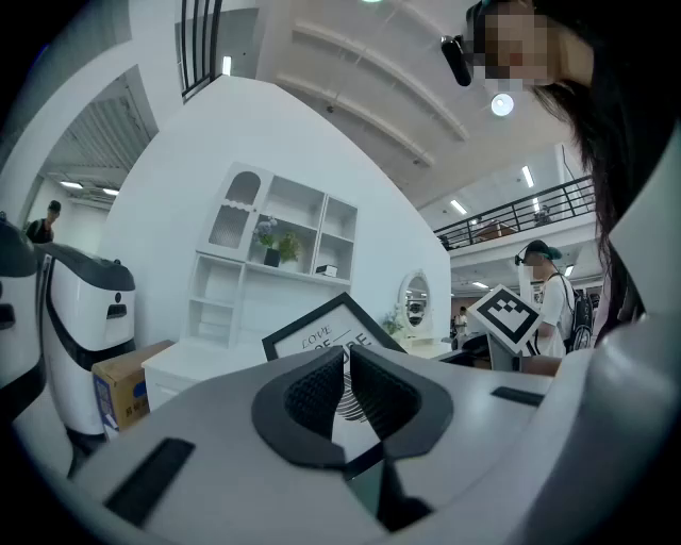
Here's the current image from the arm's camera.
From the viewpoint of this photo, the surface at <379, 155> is 4.48 meters away.
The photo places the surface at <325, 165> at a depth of 1.49 meters.
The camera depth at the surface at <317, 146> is 1.50 meters.
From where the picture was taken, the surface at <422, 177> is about 4.95 meters away.
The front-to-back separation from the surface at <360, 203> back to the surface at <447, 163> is 2.60 meters.
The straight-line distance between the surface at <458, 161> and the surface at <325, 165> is 5.24 meters.
